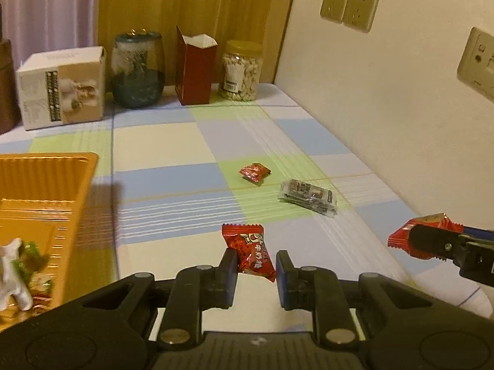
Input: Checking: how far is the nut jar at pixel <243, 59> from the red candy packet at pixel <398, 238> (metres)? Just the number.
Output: 0.552
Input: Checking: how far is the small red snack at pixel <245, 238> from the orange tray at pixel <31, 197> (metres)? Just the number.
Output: 0.358
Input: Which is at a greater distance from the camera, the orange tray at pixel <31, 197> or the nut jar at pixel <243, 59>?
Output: nut jar
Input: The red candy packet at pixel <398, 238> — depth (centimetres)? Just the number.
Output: 20.6
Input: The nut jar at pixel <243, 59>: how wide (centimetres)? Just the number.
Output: 9.2
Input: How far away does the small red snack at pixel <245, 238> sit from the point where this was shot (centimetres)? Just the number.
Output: 16.2
